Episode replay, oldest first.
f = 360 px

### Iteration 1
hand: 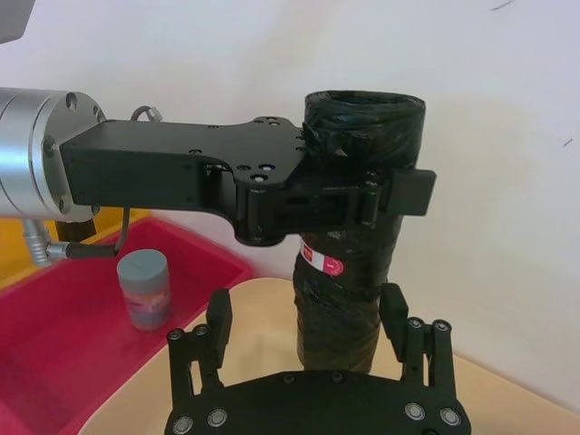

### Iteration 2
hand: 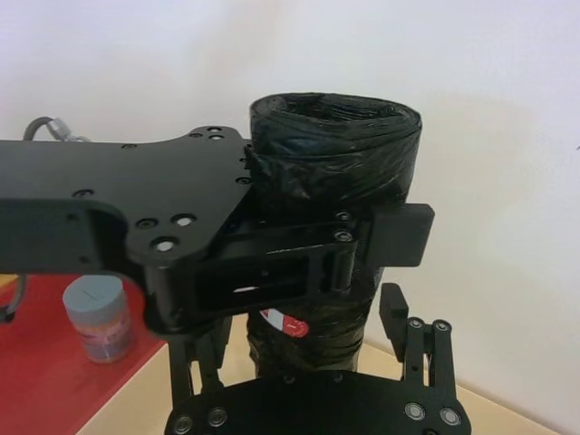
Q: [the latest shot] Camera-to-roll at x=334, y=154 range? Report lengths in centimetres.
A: Around 8 cm.
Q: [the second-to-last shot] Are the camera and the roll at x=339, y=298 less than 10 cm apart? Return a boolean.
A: False
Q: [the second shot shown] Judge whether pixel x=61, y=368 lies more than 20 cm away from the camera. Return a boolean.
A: True
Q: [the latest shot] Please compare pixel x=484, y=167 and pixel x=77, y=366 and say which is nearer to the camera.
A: Pretty sure it's pixel x=484, y=167.
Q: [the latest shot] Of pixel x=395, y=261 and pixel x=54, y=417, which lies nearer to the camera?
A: The closer one is pixel x=395, y=261.
